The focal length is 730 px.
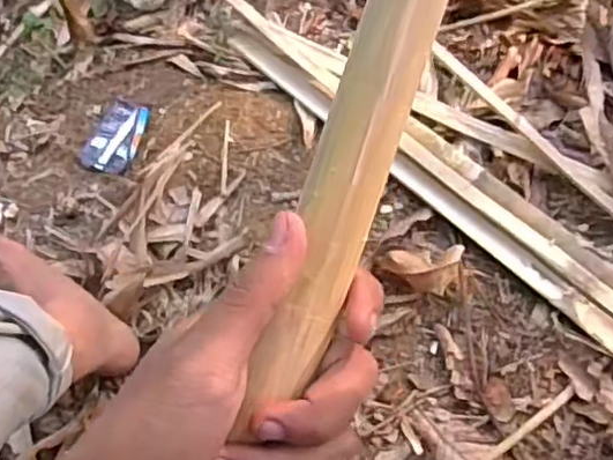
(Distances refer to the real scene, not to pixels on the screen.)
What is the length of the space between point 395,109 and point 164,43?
29.21 inches

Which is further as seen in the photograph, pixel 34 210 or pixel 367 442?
pixel 34 210

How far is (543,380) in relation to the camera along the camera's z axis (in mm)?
713

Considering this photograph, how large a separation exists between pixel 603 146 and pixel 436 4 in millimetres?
607

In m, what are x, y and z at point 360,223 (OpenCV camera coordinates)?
(0.020, -0.002, 0.270)

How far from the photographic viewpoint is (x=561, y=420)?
2.276ft

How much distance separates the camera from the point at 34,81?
3.027 ft

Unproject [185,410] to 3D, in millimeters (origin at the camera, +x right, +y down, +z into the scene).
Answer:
(-40, 59, 239)

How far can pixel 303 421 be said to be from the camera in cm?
26.1

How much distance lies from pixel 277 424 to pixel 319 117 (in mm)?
625

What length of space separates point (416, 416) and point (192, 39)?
54.9cm

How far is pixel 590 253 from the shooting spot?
753 millimetres

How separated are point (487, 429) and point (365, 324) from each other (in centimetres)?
48.2

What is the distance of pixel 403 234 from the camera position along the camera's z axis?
0.795 meters

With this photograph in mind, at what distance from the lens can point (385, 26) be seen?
0.256 meters

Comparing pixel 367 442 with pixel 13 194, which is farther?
pixel 13 194

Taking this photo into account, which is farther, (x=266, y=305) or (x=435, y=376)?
(x=435, y=376)

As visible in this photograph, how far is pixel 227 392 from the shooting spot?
0.809 ft

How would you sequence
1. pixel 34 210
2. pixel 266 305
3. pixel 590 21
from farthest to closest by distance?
1. pixel 590 21
2. pixel 34 210
3. pixel 266 305

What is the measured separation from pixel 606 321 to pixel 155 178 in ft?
1.608

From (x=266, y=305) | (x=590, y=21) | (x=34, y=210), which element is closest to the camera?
(x=266, y=305)

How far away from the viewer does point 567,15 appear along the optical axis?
36.08 inches

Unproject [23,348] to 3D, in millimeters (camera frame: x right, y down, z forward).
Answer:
(-218, 91, 562)
